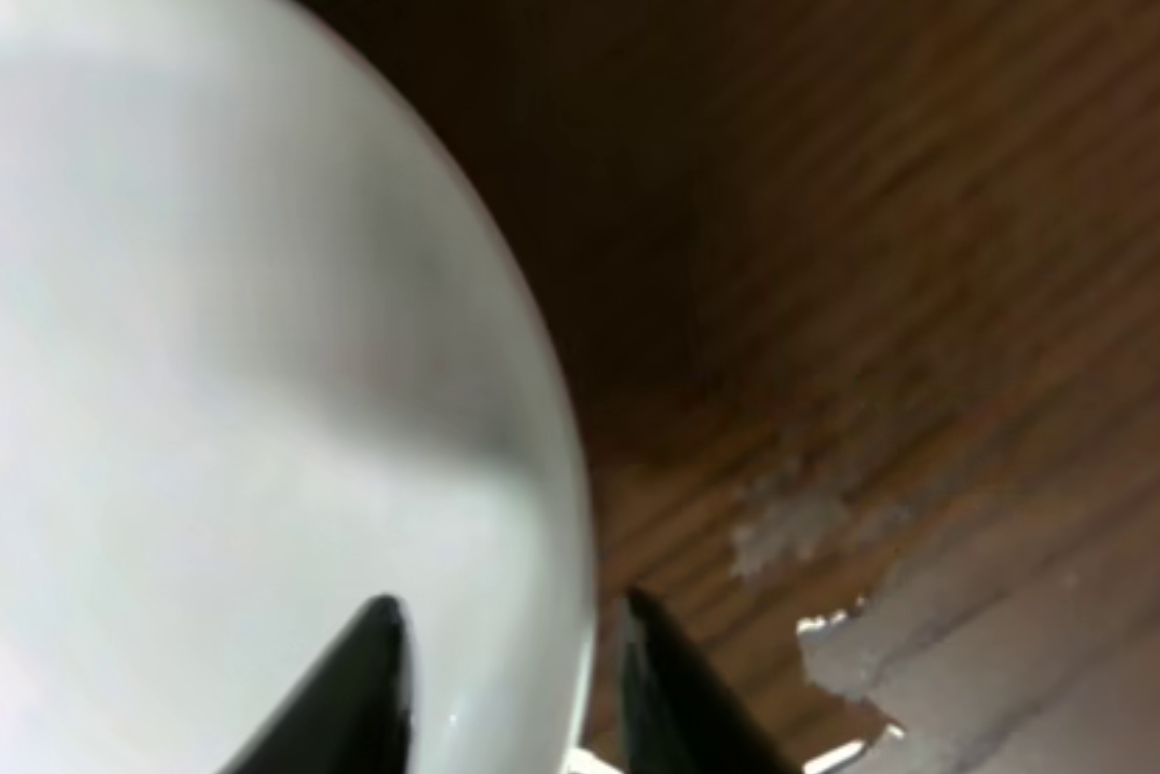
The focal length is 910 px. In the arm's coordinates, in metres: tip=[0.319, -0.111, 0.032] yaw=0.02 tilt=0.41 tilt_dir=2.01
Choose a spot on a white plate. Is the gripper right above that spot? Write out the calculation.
White plate: at (90, 395)
Spot straight below the gripper: (534, 574)
Offset right in the picture ≈ -0.070 m
Offset up in the picture ≈ 0.022 m
Picture right, in the arm's axes = (cos(yaw), sin(yaw)) = (cos(0.02), sin(0.02)) = (1.000, 0.020)
Picture up, in the arm's axes = (-sin(yaw), cos(yaw)) = (-0.020, 1.000)
Move = offset right × picture right + offset up × picture up = -0.070 × (1.000, 0.020) + 0.022 × (-0.020, 1.000) = (-0.070, 0.021) m
Target = tip + move = (0.319, -0.111) + (-0.070, 0.021) = (0.249, -0.090) m
Length of the move = √((-0.070)² + 0.021²) = 0.073 m
Lined up (within 0.02 m)? 0.073 ≥ 0.02, so no
